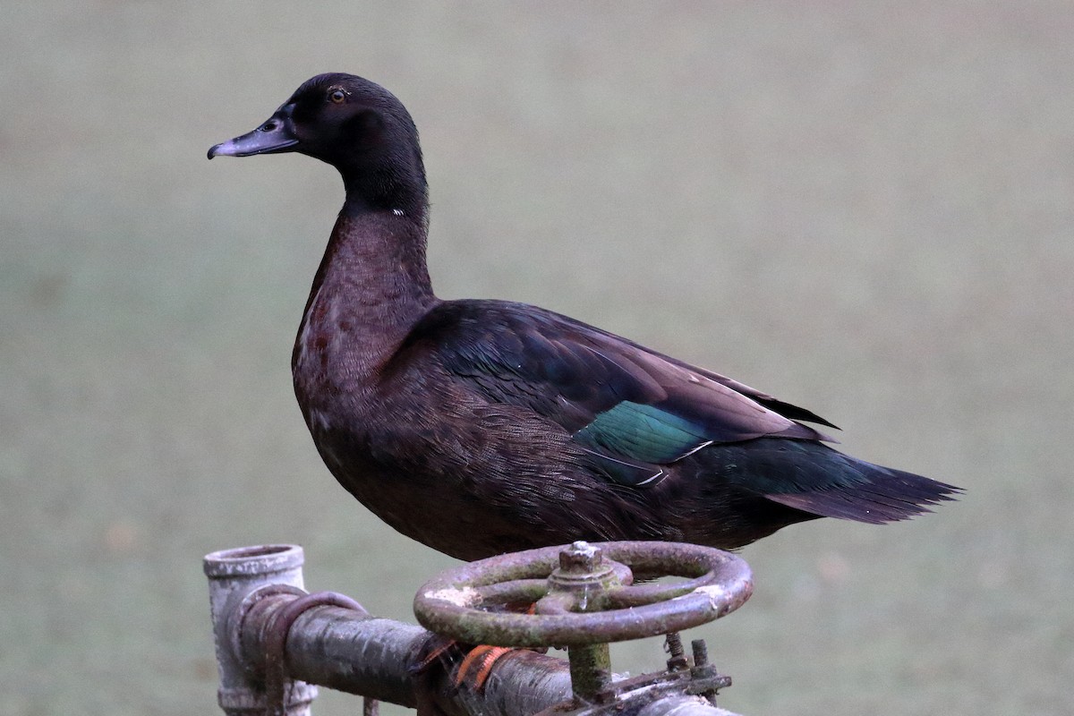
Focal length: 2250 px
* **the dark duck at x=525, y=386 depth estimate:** 5.0 feet
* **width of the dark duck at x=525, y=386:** 0.6 feet
